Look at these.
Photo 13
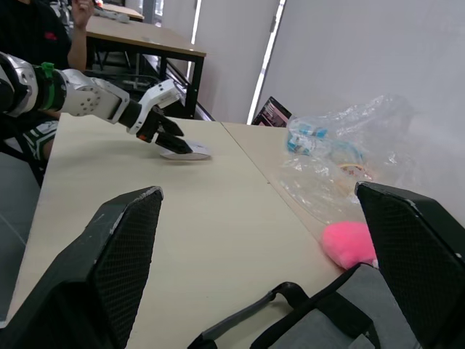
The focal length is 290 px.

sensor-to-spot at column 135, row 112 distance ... 48.4 cm.
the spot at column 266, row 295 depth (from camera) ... 32.2 cm.
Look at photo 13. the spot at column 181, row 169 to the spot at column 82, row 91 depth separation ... 10.9 cm.
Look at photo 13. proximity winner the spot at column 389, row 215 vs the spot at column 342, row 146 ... The spot at column 389, row 215.
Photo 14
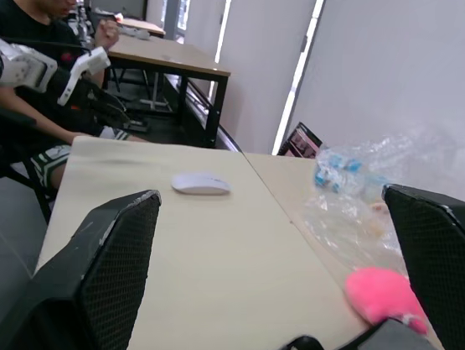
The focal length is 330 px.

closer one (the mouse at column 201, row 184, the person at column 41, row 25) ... The mouse.
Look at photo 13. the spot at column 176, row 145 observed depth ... 53.0 cm.
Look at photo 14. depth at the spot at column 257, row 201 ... 62.9 cm.
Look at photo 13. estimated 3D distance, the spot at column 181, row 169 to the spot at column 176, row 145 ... 4.6 cm.
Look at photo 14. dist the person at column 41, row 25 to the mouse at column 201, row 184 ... 83.2 cm.
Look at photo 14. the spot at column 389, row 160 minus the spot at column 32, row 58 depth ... 23.2 cm.
